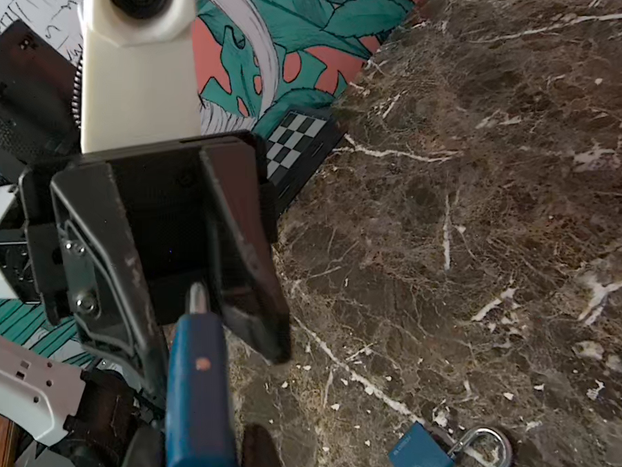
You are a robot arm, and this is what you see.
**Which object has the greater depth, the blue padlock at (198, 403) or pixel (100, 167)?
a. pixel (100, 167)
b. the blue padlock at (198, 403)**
a. pixel (100, 167)

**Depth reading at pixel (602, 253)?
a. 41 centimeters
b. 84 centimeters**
a. 41 centimeters

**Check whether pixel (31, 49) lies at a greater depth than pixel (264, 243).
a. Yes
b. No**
a. Yes

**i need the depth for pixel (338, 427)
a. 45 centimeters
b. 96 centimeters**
a. 45 centimeters

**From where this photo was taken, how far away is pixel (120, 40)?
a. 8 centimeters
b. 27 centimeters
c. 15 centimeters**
c. 15 centimeters

